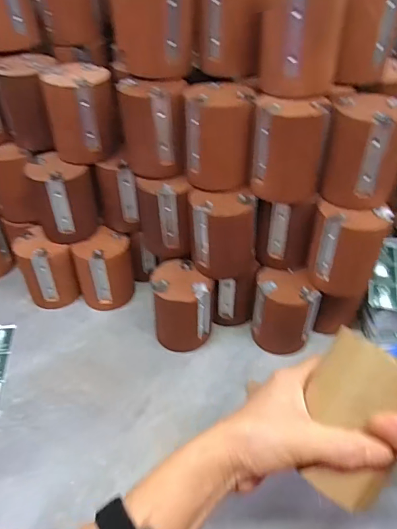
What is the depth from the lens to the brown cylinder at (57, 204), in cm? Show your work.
Opposite edges: (52, 152), (78, 242)
Physical span across the line of sight: about 12.7 cm
Apparent span = sqrt((78 - 52)^2 + (242 - 152)^2) = 94 px
Focal length: about 420 px
Depth = focal length * physical span / apparent span = 420 * 12.7 / 94 = 56.7 cm
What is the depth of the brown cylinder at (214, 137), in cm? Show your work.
Opposite edges: (219, 82), (219, 191)
Physical span across the line of sight: about 12.7 cm
Apparent span = 191 - 82 = 109 px
Depth = focal length * physical span / apparent span = 420 * 12.7 / 109 = 48.9 cm
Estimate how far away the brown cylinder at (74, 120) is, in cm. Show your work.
Opposite edges: (79, 62), (79, 165)
Physical span across the line of sight: about 12.9 cm
Apparent span = 165 - 62 = 103 px
Depth = focal length * physical span / apparent span = 420 * 12.9 / 103 = 52.6 cm
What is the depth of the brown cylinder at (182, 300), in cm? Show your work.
Opposite edges: (182, 259), (182, 352)
Physical span across the line of sight: about 12.4 cm
Apparent span = 352 - 259 = 93 px
Depth = focal length * physical span / apparent span = 420 * 12.4 / 93 = 56.0 cm
